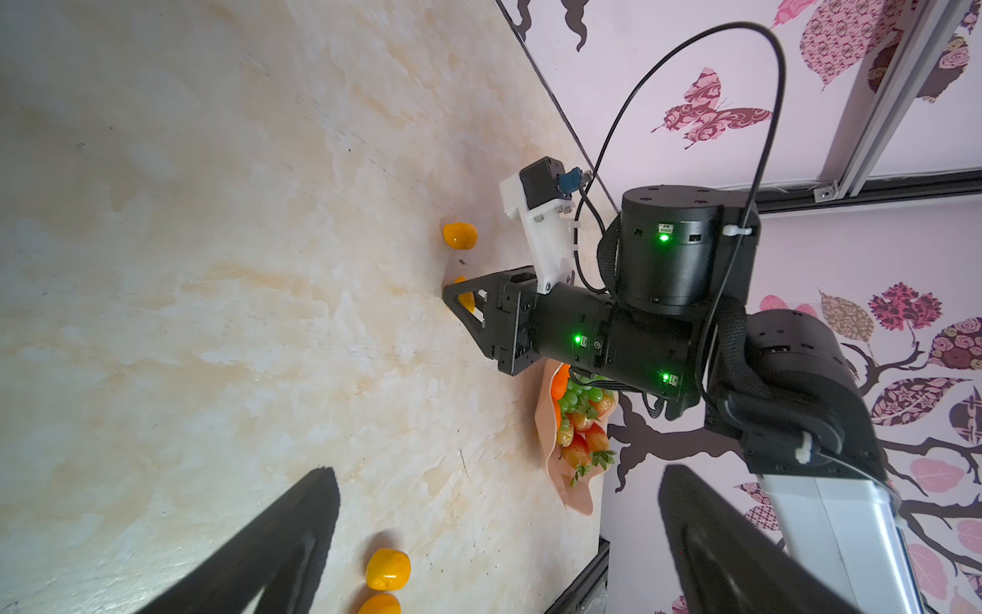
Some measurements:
Query: Where is the fruit bowl @ <577, 502> left-right relative to the gripper fingers, and how far?
Result: 0.113 m to the right
Query: Compute the distance along the gripper's forward axis from the finger tips to the fruit bowl @ <577, 502>.
Result: Roughly 0.232 m
Query: In the wrist image, what vertical offset does the fruit bowl @ <577, 502> have from the end effector's pointing axis?
Result: 0.355 m down
